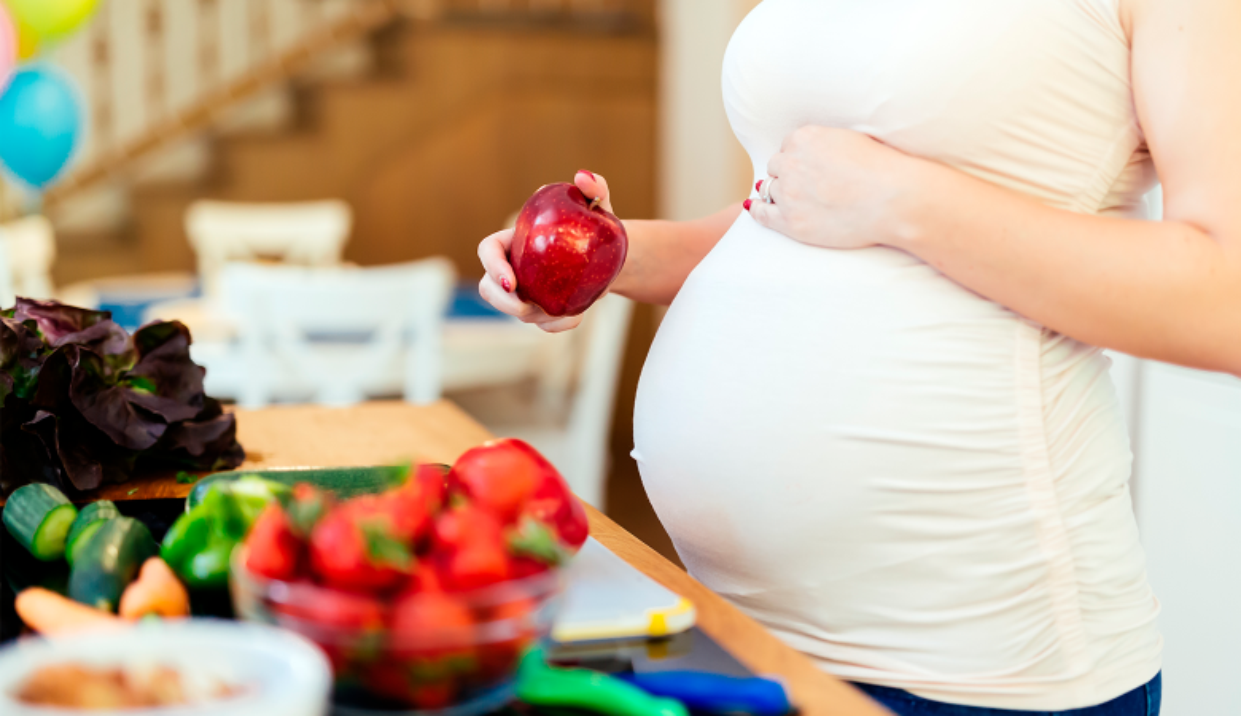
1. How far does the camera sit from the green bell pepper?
1.04m
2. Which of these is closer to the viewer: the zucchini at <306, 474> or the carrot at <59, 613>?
the carrot
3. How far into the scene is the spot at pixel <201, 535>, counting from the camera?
1.05m
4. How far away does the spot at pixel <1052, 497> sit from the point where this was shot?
1.21m
